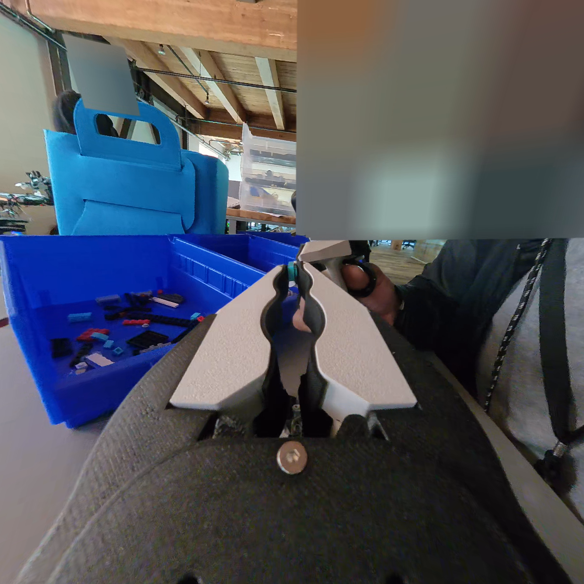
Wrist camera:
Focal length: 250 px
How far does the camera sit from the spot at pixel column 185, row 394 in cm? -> about 6.7 cm
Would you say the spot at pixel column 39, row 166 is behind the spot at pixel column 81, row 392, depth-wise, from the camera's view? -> yes
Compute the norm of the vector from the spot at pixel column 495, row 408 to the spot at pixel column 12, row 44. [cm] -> about 569.3 cm
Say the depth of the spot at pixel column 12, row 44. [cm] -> about 308.4 cm
